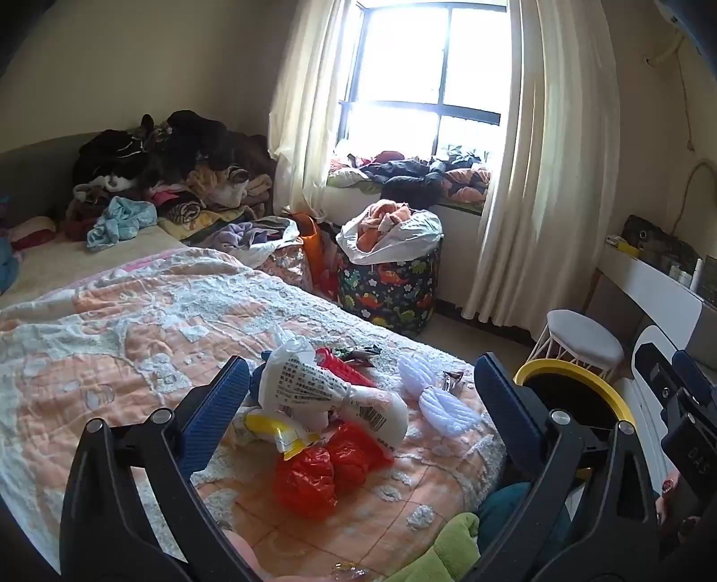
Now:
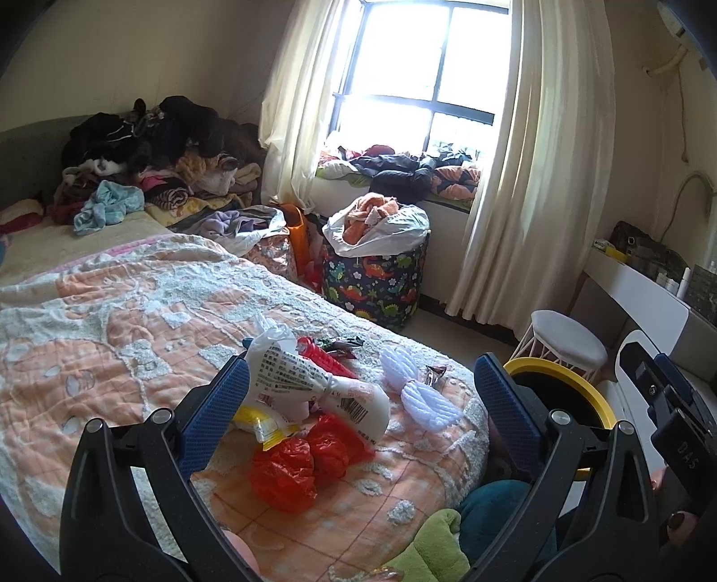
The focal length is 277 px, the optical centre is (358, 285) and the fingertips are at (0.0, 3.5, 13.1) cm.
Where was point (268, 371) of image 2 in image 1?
[287, 382]
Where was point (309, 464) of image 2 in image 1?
[329, 472]
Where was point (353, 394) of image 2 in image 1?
[371, 403]
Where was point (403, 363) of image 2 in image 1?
[421, 370]
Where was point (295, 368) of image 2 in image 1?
[313, 379]
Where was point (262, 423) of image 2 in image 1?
[283, 433]
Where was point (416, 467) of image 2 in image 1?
[435, 472]
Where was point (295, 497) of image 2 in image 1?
[316, 505]
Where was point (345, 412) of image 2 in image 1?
[364, 421]
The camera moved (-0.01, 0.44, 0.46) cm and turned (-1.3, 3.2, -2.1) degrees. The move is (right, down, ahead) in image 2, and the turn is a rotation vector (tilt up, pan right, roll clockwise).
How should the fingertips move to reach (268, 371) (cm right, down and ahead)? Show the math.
In image 1: (287, 382)
Lens distortion: small
Corrected for the turn = (287, 382) rotated by (1.3, -3.2, 2.1) degrees = (267, 374)
Disparity in y = 374 - 371 = 3 px, too small to triangulate
Depth by eye ~ 22.8 cm
Right of the camera ~ -8.0 cm
Down from the camera ~ 7.6 cm
Offset = (right, down, depth) - fingertips = (-8.0, 7.6, 22.8) - (0.0, 3.5, 13.1) = (-8.0, 4.1, 9.7) cm
Between the fingers? no
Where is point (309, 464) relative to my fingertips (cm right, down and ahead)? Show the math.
In image 1: (329, 472)
Lens distortion: too large to triangulate
Depth by eye ~ 19.2 cm
Right of the camera ~ -4.0 cm
Down from the camera ~ 14.9 cm
Offset = (right, down, depth) - fingertips = (-4.0, 14.9, 19.2) - (0.0, 3.5, 13.1) = (-4.0, 11.4, 6.1) cm
Between the fingers? no
